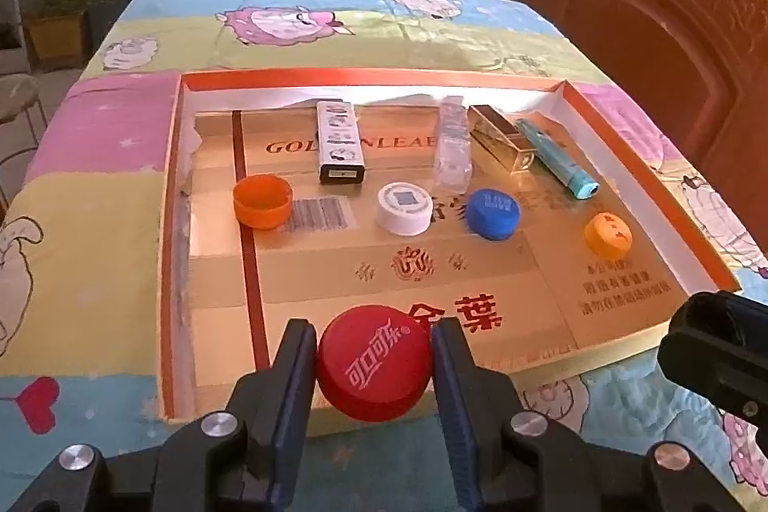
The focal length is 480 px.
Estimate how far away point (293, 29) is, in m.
0.438
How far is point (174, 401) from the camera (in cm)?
14.9
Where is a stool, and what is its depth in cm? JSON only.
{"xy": [5, 116], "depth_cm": 87.5}
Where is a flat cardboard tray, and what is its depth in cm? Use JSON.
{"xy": [634, 167], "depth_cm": 30.3}
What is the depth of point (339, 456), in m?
0.165
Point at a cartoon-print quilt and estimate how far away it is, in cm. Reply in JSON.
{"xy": [91, 163], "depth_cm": 25.5}
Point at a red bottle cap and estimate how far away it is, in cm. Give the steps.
Location: (375, 372)
Edges: (374, 304), (374, 423)
Apparent span = 423 - 304 = 119 px
Real span ≈ 3.0 cm
Distance from the camera = focal length * real span / apparent span = 480 * 3.0 / 119 = 12.1 cm
